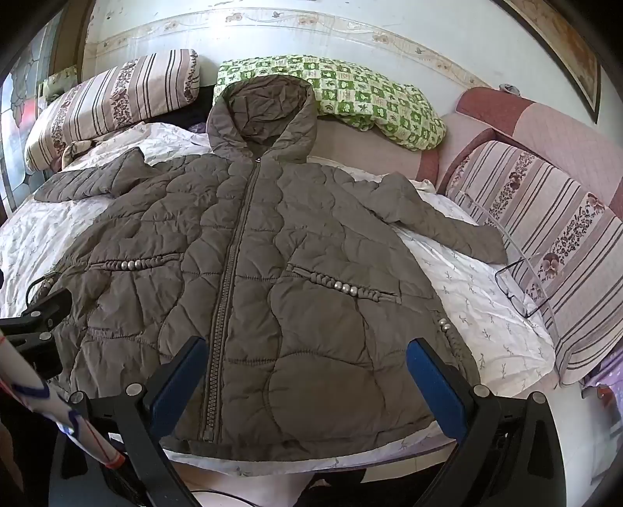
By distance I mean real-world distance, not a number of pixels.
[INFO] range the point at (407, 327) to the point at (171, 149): 28.0 inches.
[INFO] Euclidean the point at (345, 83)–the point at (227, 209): 20.2 inches.
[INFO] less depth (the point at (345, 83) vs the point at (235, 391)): The point at (235, 391).
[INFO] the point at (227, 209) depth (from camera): 13.9 inches.
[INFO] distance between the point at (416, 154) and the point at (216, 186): 25.4 inches.
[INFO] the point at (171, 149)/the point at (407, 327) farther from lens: The point at (171, 149).
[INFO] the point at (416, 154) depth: 26.7 inches.
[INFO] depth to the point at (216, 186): 15.9 inches.
